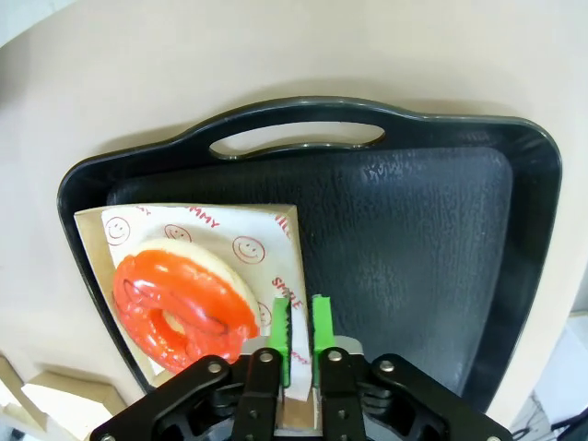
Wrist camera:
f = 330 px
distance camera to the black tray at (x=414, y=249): 0.187 meters.
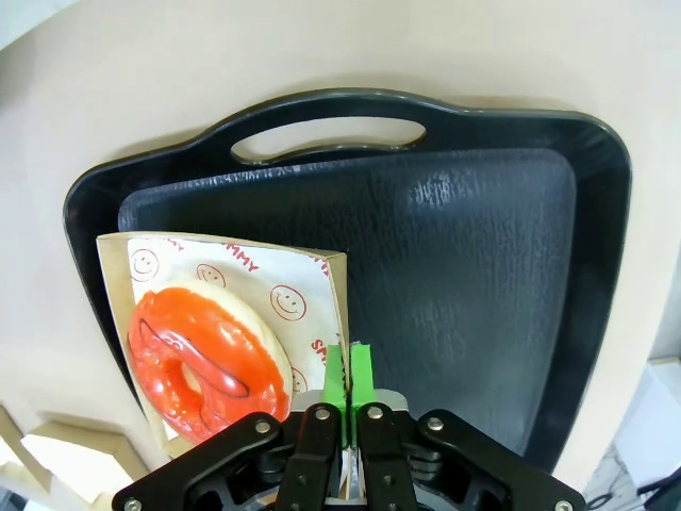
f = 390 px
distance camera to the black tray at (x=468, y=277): 0.195 meters.
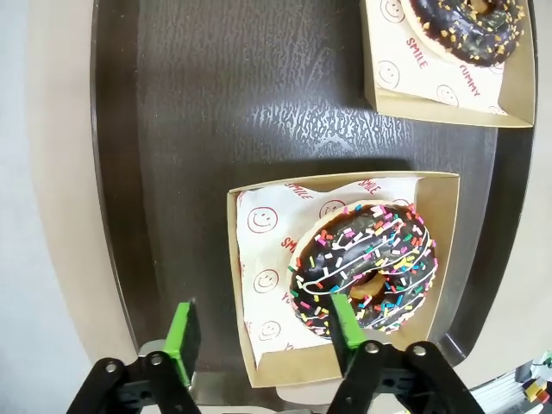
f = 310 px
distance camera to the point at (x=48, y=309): 0.216 meters.
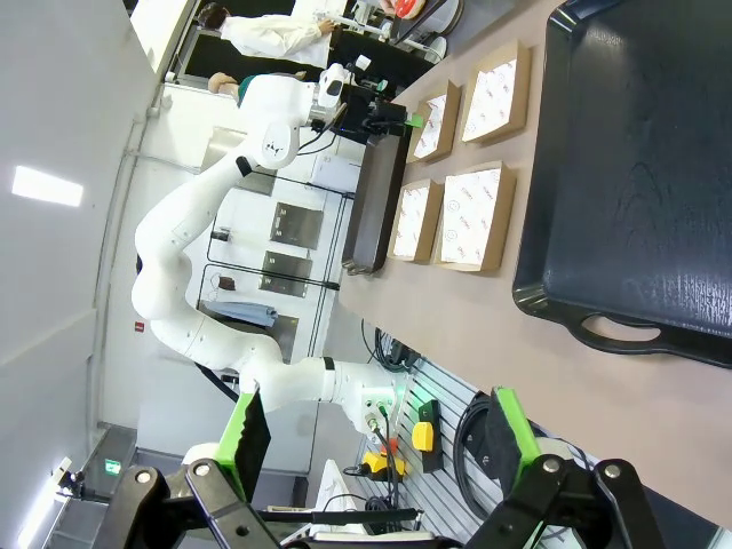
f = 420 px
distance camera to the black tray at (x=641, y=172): 0.306 meters.
